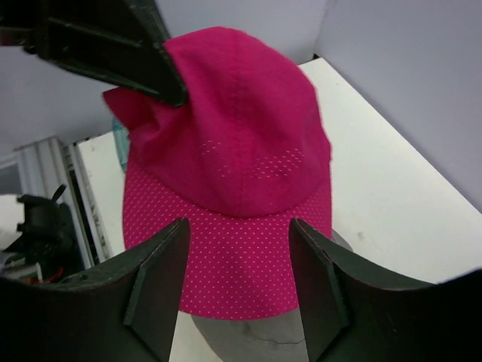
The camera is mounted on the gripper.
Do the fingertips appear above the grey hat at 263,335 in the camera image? Yes.
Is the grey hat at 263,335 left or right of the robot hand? Right.
